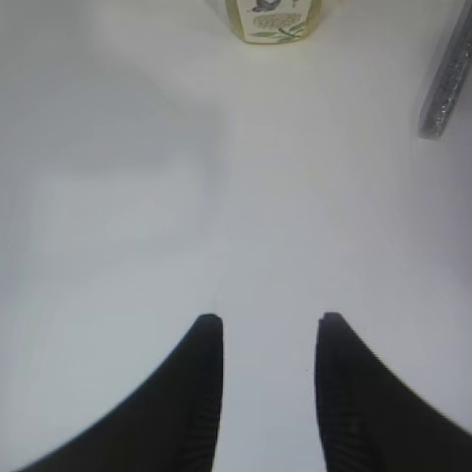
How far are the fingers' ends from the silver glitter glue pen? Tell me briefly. Around 28.9cm to the silver glitter glue pen.
